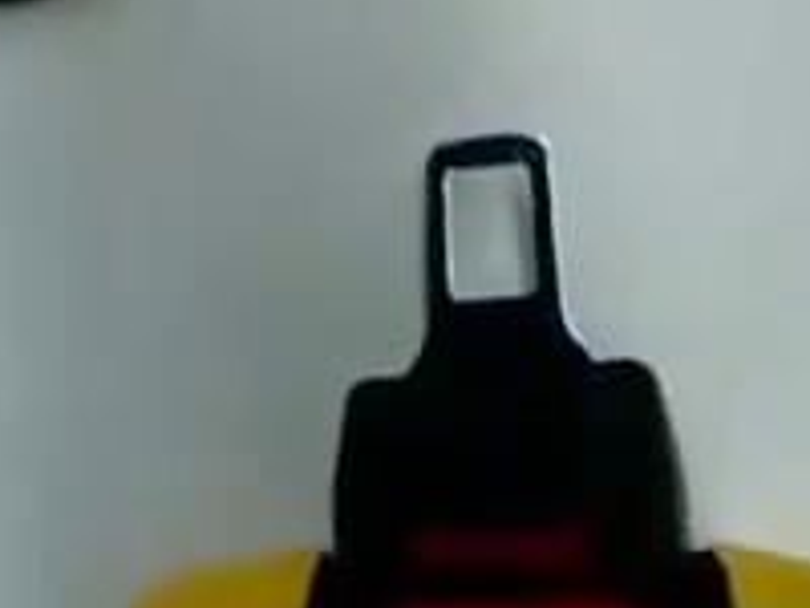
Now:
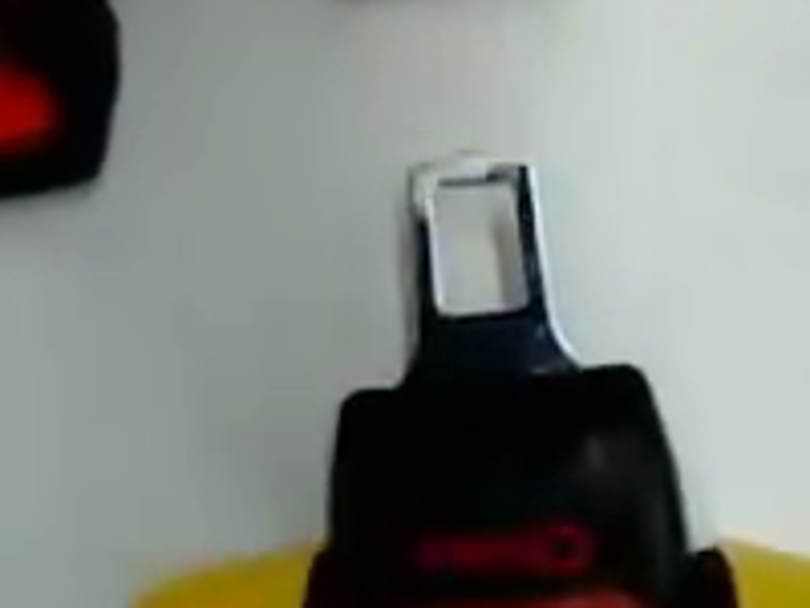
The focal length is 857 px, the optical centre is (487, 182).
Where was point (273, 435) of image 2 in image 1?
[291, 130]
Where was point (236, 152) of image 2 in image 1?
out of view
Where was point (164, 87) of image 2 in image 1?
out of view
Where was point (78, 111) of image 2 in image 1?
out of view
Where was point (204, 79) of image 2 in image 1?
out of view
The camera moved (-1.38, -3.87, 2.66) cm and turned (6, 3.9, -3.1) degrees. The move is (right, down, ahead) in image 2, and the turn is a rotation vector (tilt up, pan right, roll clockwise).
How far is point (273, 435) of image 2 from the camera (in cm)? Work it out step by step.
In image 1: (291, 130)
Lens distortion: too large to triangulate
Depth ≈ 13.9 cm
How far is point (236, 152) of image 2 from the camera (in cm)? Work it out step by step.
In image 1: out of view, so can't triangulate
Depth ≈ 16.8 cm
